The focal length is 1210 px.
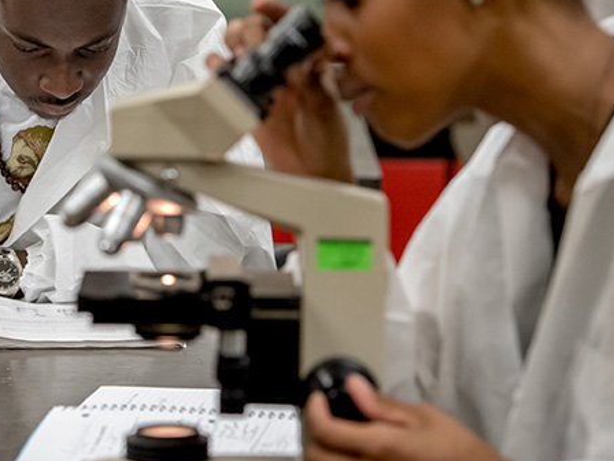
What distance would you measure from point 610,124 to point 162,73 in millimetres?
1041

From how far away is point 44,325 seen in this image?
1587 mm

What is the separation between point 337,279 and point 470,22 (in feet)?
0.80

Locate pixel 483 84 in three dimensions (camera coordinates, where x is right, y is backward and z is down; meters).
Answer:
(0.15, -1.07, -0.13)

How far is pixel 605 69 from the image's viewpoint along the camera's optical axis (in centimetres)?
107

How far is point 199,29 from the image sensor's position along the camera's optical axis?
199 centimetres

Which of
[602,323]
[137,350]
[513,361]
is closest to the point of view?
[602,323]

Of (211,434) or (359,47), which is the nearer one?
(359,47)

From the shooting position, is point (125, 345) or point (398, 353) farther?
point (125, 345)

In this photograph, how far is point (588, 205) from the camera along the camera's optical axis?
0.98 meters

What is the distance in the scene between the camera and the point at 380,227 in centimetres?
99

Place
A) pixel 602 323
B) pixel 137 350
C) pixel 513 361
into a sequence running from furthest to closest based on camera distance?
1. pixel 137 350
2. pixel 513 361
3. pixel 602 323

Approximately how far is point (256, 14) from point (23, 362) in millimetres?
581

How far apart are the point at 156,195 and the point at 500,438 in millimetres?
426

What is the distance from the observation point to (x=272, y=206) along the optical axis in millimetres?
985

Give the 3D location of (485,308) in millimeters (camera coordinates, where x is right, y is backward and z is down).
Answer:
(168, -1170, 73)

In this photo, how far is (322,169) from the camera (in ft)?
3.83

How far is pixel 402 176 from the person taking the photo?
344 centimetres

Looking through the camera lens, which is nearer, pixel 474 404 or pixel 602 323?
pixel 602 323

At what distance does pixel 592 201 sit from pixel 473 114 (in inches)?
9.6

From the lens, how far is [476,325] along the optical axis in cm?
117

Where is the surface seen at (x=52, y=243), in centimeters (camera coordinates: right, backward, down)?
(-37, -173, 2)

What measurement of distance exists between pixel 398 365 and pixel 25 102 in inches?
34.5
